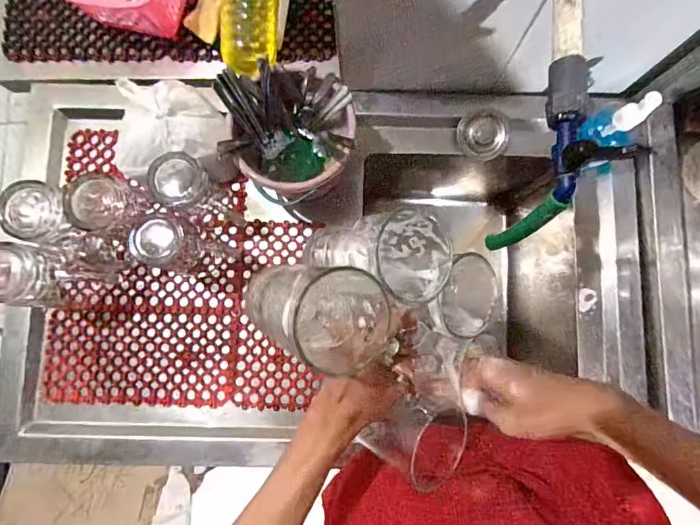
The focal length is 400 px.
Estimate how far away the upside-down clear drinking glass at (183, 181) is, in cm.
60.0
